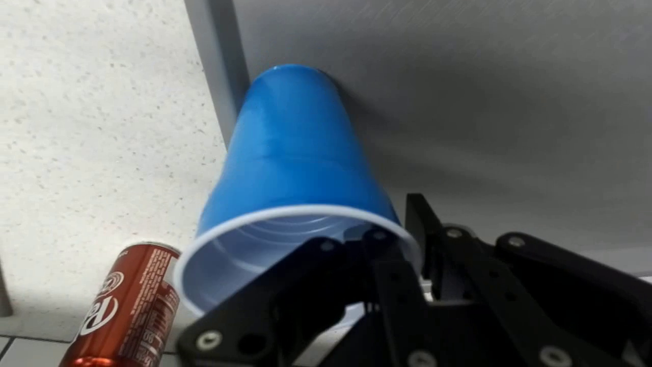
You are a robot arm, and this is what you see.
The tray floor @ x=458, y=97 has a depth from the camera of 228 mm.
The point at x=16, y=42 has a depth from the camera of 204 mm.
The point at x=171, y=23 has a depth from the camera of 200 mm.
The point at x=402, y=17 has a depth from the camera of 199 mm.
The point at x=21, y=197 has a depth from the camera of 268 mm.
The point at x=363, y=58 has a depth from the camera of 212 mm.
